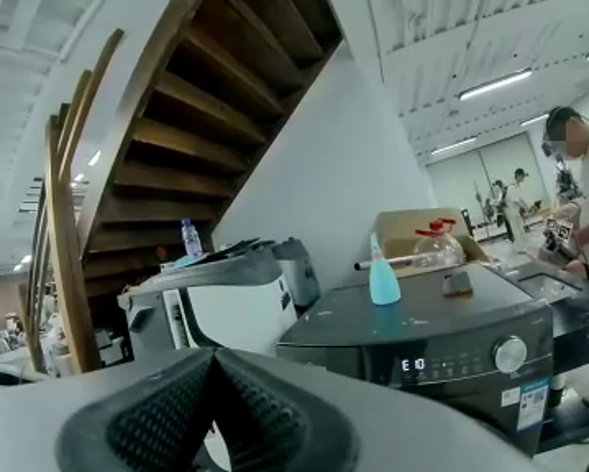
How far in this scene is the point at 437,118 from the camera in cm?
419.6

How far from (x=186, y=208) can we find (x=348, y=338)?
5.687ft

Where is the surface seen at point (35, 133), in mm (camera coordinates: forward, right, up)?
(1230, -2115, 884)

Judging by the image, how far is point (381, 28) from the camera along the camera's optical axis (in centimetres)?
154.6

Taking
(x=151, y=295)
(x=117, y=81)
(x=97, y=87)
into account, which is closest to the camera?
(x=151, y=295)

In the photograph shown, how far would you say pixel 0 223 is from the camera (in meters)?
2.177

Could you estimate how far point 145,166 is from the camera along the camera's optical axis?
1.293m

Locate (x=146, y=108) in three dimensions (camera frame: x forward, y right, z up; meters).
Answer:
(1.045, -0.746, 0.685)

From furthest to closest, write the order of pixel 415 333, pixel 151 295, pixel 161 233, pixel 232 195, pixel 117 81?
pixel 232 195, pixel 161 233, pixel 117 81, pixel 151 295, pixel 415 333

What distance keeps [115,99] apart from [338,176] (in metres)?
1.713

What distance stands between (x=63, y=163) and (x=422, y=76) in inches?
153.14

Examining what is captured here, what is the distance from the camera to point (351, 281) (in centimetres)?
195.2

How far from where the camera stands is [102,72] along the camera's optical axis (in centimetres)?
91.6

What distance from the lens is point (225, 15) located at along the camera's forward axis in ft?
3.153

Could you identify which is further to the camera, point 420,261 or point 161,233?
point 161,233

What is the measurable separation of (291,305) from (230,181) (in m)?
1.433

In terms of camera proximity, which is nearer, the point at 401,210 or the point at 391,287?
the point at 391,287

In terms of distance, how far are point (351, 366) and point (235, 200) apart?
74.23 inches

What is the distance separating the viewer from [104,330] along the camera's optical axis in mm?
1433

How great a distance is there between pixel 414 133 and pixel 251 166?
13.338 feet

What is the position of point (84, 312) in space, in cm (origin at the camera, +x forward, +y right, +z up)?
(113.7, -126.2, -50.9)

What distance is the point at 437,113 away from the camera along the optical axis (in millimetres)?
4002
